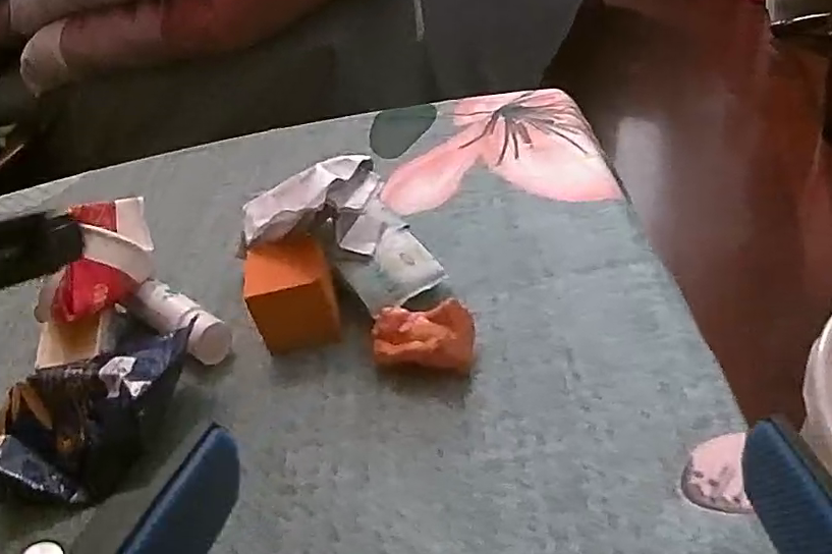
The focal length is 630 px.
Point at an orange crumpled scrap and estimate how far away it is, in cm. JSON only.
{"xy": [427, 339], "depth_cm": 24.2}
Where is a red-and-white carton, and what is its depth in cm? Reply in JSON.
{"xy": [101, 273], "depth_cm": 24.9}
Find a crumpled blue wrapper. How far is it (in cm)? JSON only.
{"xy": [86, 426], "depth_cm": 20.6}
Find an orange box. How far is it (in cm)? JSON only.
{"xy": [294, 298], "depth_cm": 25.2}
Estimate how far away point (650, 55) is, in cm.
182.2
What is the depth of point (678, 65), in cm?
174.7
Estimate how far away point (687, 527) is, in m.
0.18
